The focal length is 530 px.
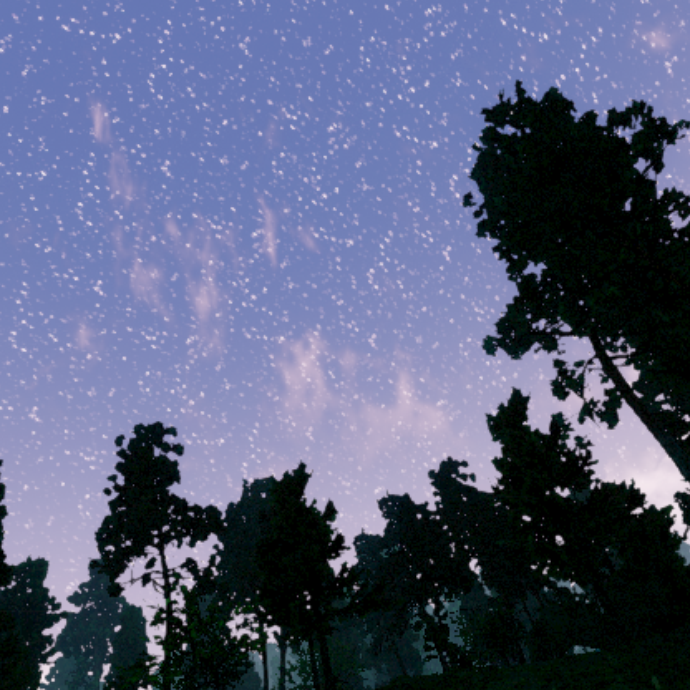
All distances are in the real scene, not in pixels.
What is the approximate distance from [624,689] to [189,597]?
17751 millimetres

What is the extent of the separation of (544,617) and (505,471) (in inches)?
696

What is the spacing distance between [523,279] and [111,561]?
155 feet

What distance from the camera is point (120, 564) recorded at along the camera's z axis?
180ft

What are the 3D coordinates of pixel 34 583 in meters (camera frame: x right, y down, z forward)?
(-45.16, 35.11, 76.65)

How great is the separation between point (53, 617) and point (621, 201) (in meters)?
87.9

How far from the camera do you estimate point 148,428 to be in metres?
65.5

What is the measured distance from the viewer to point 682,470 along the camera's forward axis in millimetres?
44372

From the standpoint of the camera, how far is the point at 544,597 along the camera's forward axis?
196 ft

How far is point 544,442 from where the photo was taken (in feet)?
108

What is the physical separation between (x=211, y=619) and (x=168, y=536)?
145 feet

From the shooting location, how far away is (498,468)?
3239cm

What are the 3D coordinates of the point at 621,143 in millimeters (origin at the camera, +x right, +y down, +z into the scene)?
(22092, -15749, 42958)

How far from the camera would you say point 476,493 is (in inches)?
2643

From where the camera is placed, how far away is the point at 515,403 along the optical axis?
35.0m

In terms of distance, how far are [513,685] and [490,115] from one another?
4960cm

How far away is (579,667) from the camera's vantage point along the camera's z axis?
915 inches

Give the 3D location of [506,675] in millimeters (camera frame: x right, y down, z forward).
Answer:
(7922, 16231, 24037)
